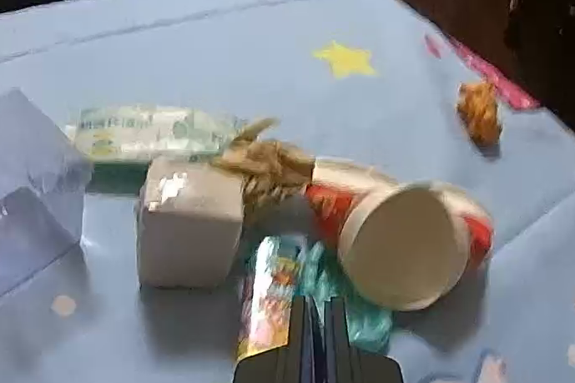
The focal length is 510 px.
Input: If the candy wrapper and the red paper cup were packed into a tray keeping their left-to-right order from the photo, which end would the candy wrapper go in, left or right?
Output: Left.
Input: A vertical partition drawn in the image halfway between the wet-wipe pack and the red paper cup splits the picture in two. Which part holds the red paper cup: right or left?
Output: Right.
